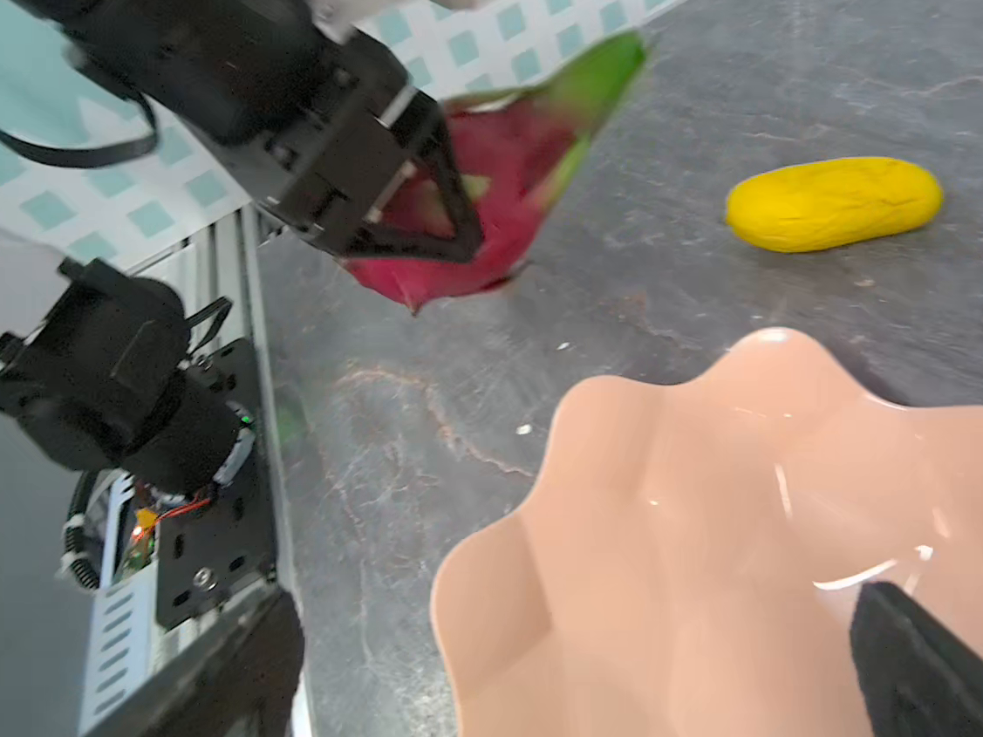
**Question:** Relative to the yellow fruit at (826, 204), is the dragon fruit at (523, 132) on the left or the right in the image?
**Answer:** Left.

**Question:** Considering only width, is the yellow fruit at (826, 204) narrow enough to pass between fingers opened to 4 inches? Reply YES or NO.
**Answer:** YES.

